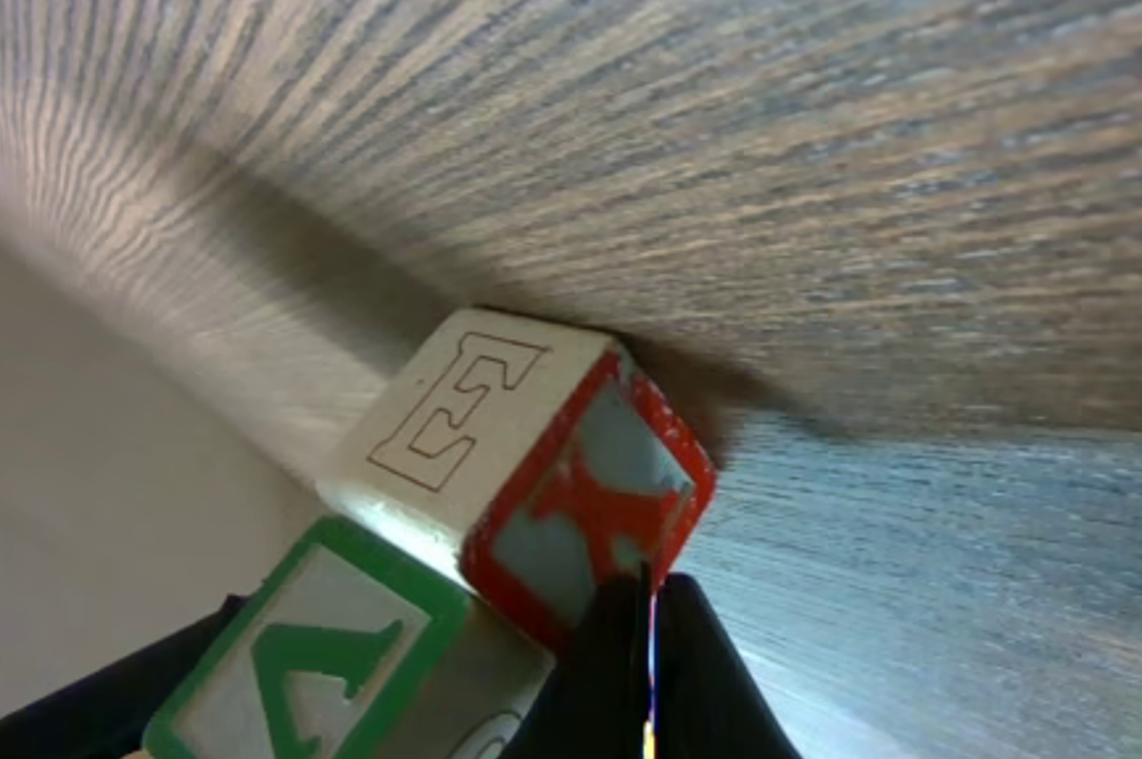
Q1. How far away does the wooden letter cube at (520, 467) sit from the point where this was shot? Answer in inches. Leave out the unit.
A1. 3.4

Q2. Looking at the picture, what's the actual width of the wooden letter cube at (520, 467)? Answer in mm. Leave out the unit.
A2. 40

